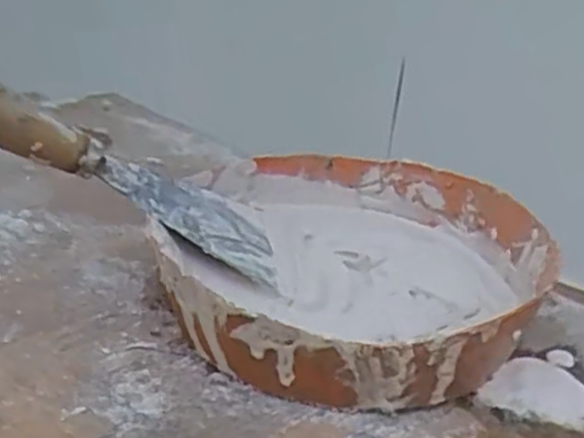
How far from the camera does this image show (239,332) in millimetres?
318

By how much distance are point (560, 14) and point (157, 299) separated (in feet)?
0.770

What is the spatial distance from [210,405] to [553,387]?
0.151m

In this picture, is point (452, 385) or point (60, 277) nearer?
point (452, 385)

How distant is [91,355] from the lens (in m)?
0.342

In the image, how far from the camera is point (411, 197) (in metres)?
0.454

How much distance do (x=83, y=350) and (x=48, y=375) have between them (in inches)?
0.88

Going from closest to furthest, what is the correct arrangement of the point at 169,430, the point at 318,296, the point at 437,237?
1. the point at 169,430
2. the point at 318,296
3. the point at 437,237

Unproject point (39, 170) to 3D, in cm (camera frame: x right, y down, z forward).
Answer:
(-15.6, -3.0, 49.3)

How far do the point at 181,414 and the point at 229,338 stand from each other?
0.035 m

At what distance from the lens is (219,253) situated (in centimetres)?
37.2

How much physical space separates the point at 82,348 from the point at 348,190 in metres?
0.188

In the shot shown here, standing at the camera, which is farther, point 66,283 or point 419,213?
point 419,213

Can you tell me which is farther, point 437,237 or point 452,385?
point 437,237

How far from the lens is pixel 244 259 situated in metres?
0.379

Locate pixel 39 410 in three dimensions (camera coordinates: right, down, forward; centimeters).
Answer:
(-9.7, 7.4, 30.7)

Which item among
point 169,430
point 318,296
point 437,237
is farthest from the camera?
point 437,237

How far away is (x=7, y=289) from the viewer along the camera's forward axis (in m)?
0.378

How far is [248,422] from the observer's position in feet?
1.030

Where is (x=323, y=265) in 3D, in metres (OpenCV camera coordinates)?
(0.016, 0.024, 0.410)

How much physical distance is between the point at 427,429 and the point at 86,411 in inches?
5.31

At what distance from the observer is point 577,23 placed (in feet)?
1.293

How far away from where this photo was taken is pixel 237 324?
1.043ft
